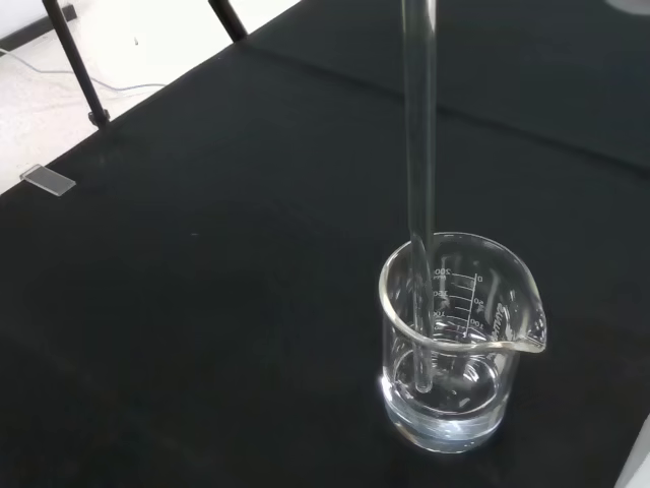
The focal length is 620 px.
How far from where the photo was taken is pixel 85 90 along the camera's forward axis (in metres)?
1.058

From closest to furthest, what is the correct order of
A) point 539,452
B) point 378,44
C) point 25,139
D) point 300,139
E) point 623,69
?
point 539,452 < point 300,139 < point 623,69 < point 378,44 < point 25,139

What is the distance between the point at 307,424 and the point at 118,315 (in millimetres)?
143

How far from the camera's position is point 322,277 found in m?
0.402

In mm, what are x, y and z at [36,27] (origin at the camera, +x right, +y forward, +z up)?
(-1046, 2245, 778)

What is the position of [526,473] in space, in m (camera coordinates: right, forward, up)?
(0.097, 0.306, -0.112)

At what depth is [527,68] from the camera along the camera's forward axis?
22.19 inches

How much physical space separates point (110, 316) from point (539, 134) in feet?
1.138

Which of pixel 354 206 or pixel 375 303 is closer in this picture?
pixel 375 303

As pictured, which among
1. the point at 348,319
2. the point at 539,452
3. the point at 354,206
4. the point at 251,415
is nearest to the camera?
the point at 539,452

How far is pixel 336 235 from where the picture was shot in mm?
429

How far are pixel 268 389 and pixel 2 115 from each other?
187.4 centimetres

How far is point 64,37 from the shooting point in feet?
3.089

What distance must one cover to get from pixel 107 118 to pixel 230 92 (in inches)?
25.66

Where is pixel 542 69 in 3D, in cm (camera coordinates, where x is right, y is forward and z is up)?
(19.3, 56.1, 15.7)

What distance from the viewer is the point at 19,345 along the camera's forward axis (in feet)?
1.240

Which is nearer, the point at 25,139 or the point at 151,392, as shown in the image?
the point at 151,392

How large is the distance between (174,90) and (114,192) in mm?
140

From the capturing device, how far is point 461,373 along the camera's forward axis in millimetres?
263

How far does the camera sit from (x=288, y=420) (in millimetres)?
332

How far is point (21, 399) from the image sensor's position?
351 mm

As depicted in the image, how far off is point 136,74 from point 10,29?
0.544 metres

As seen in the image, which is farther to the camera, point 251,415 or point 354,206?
point 354,206
